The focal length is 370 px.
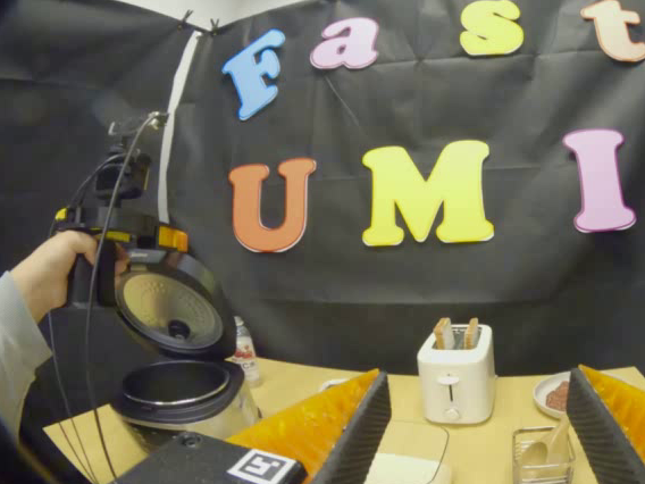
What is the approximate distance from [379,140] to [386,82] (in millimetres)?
216

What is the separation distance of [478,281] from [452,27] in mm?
923

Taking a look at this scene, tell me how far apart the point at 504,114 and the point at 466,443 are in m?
0.942

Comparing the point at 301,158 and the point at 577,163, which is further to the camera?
the point at 301,158

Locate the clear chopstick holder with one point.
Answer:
(543,477)

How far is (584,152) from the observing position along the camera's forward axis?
732 mm

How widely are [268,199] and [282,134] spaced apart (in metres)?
0.236

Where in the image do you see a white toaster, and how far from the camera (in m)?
[457, 376], 0.540 m

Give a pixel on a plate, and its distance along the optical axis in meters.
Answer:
(551, 393), 0.554 meters

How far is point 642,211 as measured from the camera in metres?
0.646

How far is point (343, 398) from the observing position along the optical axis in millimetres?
131

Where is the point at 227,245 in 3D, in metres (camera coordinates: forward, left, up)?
(1.179, 0.320, -0.016)

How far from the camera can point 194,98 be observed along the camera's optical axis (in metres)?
1.213

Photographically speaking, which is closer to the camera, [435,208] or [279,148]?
[435,208]

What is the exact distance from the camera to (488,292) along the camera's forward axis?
845 mm

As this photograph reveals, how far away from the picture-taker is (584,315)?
0.717 meters

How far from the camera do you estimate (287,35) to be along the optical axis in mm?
1159

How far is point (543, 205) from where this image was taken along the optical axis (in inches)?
31.02

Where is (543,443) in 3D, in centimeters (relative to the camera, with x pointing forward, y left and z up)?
(34.5, -25.5, -31.3)

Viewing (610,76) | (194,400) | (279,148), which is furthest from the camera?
(279,148)

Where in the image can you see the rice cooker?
[177,393]
